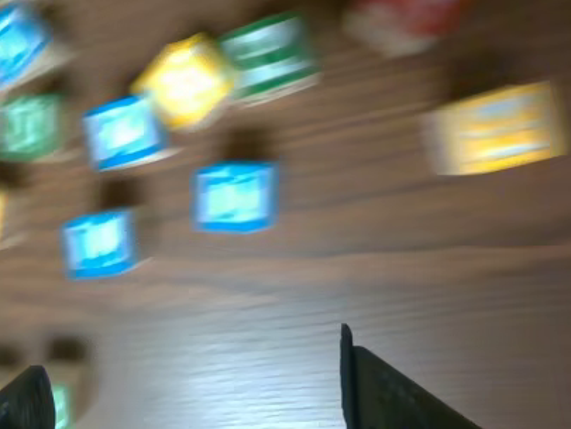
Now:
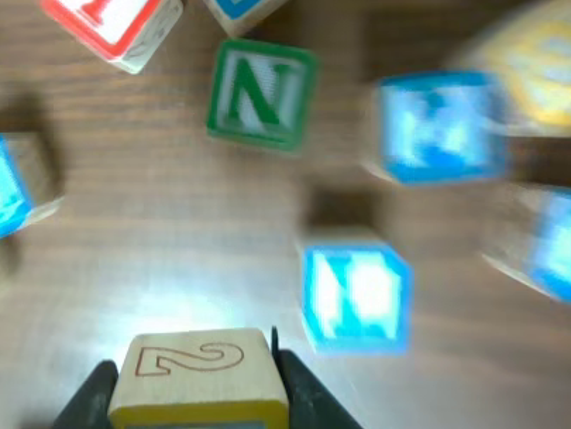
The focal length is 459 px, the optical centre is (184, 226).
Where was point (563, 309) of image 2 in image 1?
[271, 246]
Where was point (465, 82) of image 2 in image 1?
[131, 103]
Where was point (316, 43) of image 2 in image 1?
[82, 89]
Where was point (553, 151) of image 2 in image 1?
[238, 137]
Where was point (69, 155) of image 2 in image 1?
out of view
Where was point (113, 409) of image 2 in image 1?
on the gripper
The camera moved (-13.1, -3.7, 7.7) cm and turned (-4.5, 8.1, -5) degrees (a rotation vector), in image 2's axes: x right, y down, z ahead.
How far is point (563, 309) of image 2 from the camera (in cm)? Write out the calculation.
In image 1: (271, 246)
Lens distortion: small
Corrected for the turn = (271, 246) rotated by (4.5, -8.1, 5) degrees = (205, 214)
Shift in x = 205 − 563 = -358 px
Pixels from centre = 205 − 184 = 21 px
Depth = (focal length × move right − pixels from centre × move ahead) ÷ shift = (459 × (-13.1) − 21 × 7.7) ÷ (-358) = (-6012.9 − 161.7) ÷ (-358) = -6174.6 ÷ (-358) = 17.2 cm
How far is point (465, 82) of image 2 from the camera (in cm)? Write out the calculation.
In image 1: (131, 103)
Lens distortion: small
Corrected for the turn = (131, 103) rotated by (4.5, -8.1, 5) degrees = (75, 52)
Shift in x = 75 − 465 = -390 px
Pixels from centre = 75 − 184 = -109 px
Depth = (focal length × move right − pixels from centre × move ahead) ÷ shift = (459 × (-13.1) − (-109) × 7.7) ÷ (-390) = (-6012.9 − (-839.3)) ÷ (-390) = -5173.6 ÷ (-390) = 13.3 cm
